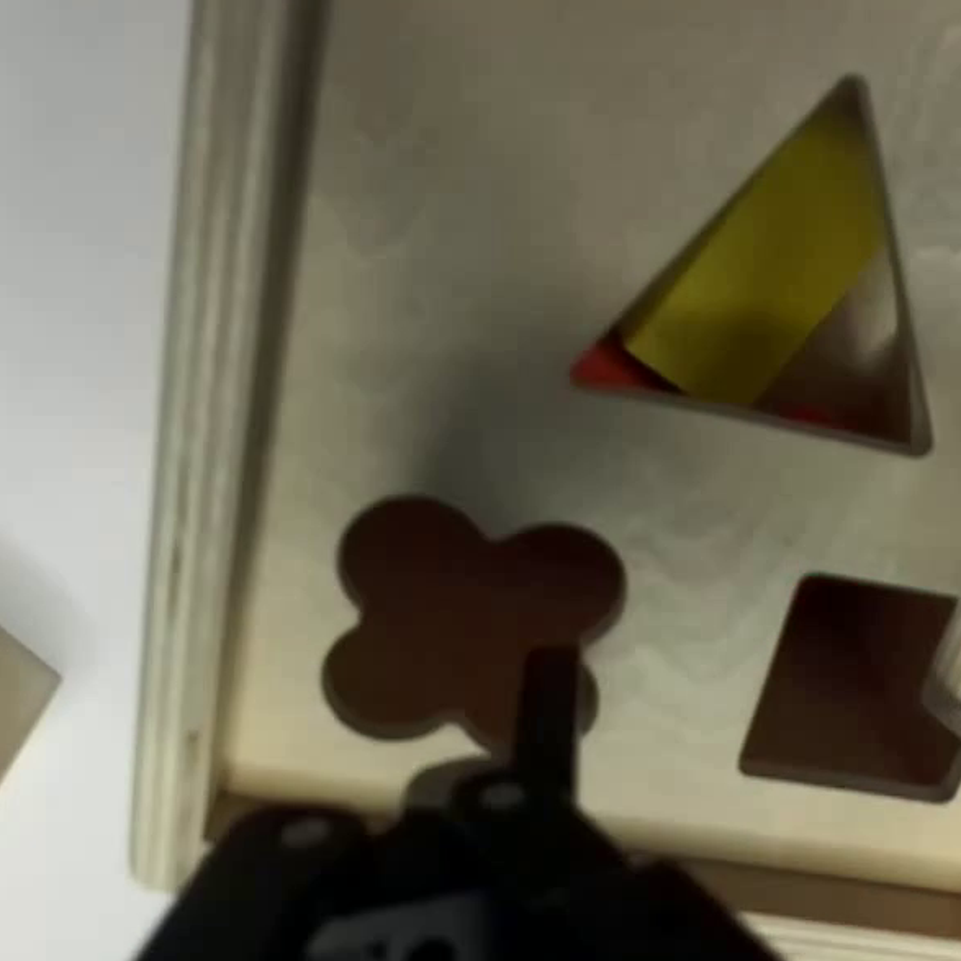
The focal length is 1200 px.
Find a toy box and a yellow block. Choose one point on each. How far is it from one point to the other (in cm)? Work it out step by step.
Toy box: at (676, 526), depth ~ 15.8 cm
Yellow block: at (768, 269), depth ~ 15.0 cm
Difference in the image plane ~ 3.4 cm
Depth difference = 15.8 - 15.0 = 0.8 cm
Total distance = sqrt(difference in the image plane**2 + depth difference**2) = sqrt(3.4**2 + 0.8**2) = 3.5 cm
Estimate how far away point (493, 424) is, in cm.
14.9
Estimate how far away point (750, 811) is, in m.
0.180
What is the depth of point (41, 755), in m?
0.321
